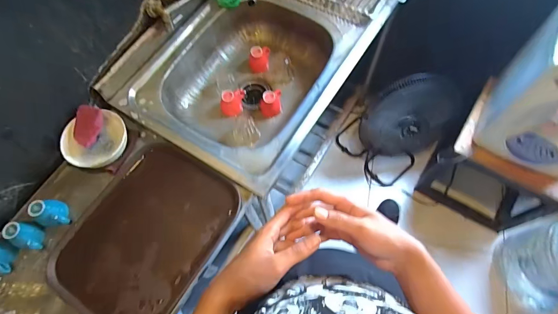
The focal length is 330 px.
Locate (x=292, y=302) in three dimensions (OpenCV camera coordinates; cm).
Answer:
(1.3, 13.9, 30.4)

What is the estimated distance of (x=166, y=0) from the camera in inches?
34.70

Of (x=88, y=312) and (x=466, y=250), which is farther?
(x=466, y=250)

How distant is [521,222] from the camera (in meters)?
1.312

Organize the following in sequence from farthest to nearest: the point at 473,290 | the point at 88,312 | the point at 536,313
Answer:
the point at 473,290 → the point at 536,313 → the point at 88,312

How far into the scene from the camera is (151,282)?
0.687 meters

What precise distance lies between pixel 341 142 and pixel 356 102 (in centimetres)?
21.1

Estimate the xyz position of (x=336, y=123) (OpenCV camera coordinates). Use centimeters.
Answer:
(27.2, -15.3, 153.6)

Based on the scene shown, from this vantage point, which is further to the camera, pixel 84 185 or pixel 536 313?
pixel 536 313

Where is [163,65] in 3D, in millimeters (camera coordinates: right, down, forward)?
(-315, -249, 914)

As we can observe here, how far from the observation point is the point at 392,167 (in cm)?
158.4

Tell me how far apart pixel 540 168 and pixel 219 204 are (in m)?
1.017

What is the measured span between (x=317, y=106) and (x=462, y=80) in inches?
30.36

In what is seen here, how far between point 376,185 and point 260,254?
1.291 metres

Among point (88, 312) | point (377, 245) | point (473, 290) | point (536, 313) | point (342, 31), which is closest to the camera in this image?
point (377, 245)

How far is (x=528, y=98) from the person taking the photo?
0.903m

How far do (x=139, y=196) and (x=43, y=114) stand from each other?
0.275m

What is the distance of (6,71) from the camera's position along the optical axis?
25.31 inches

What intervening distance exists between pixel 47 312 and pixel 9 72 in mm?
500

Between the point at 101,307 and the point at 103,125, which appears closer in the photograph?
the point at 101,307

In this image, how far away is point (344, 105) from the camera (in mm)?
1632

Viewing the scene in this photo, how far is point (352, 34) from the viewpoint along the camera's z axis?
915 millimetres

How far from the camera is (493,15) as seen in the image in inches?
42.35
